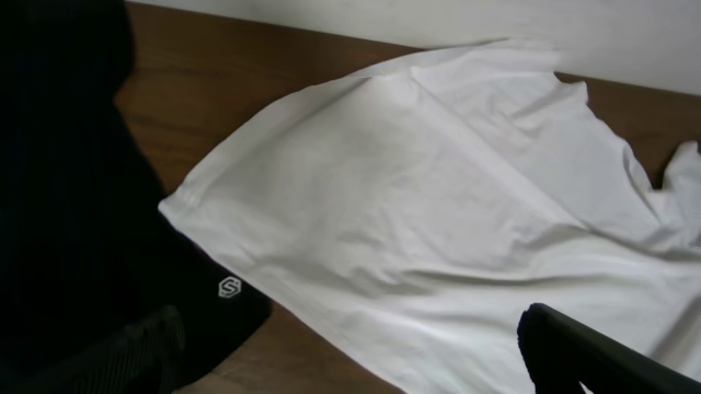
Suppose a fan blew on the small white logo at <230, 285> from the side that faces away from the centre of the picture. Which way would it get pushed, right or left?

right

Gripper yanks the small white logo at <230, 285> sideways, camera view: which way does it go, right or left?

right

